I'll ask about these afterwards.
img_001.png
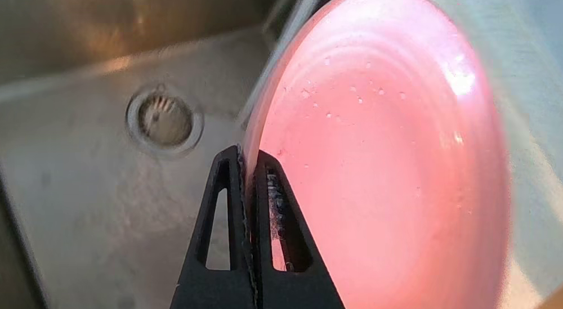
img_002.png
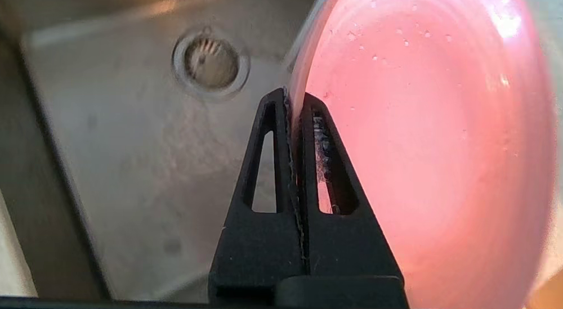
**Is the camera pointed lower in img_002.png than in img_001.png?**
yes

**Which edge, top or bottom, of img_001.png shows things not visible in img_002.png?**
top

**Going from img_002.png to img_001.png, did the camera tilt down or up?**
up

